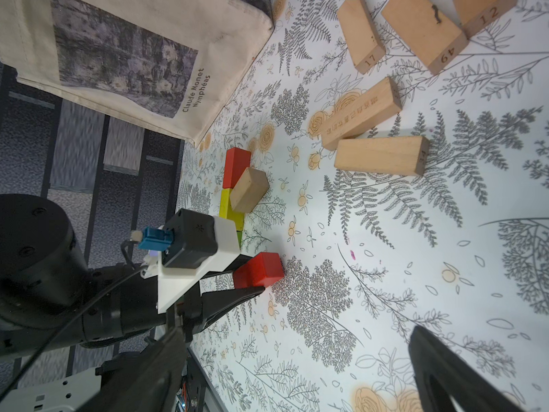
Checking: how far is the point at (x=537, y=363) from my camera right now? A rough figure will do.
11 cm

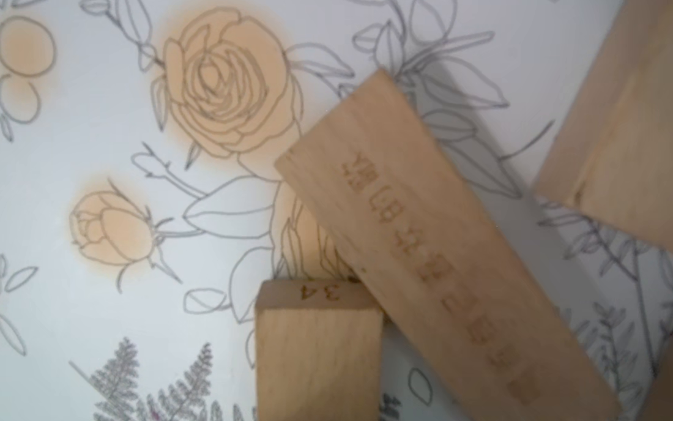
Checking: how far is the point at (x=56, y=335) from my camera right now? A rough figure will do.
10 cm

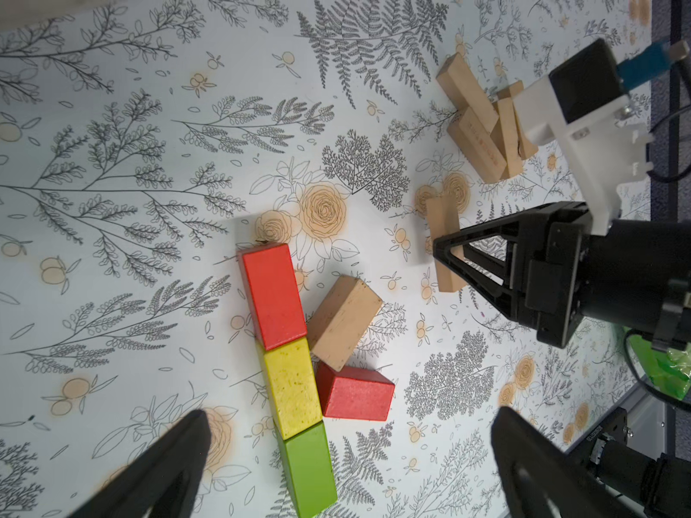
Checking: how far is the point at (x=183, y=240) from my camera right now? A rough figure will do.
18 cm

